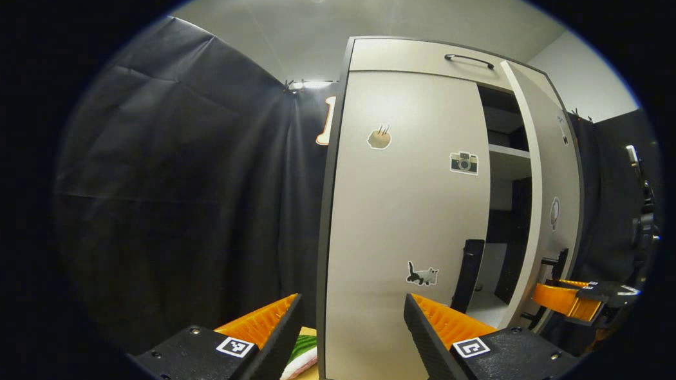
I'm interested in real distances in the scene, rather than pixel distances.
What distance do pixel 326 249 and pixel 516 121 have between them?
616mm

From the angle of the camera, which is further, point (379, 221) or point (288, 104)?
point (288, 104)

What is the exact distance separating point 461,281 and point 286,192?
0.862 metres

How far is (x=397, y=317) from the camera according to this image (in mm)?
267

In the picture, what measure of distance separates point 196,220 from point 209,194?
10.6 centimetres

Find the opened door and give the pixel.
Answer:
[549,190]

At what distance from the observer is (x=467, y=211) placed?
0.265m

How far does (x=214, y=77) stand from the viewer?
0.540 metres

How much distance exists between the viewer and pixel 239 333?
0.073m

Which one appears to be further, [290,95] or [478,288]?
[290,95]

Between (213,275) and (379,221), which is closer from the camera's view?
(379,221)

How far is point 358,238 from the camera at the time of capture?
0.970 feet

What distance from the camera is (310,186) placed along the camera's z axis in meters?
0.947

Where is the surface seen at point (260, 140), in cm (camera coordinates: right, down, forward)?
(-34.3, -25.0, 84.2)

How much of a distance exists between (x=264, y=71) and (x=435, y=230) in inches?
41.00

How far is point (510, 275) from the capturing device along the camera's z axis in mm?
398

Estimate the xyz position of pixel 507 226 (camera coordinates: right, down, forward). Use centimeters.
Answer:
(52.1, 11.7, 47.1)

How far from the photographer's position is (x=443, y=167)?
0.929 ft

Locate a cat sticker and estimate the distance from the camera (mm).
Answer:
(422, 274), 269 mm
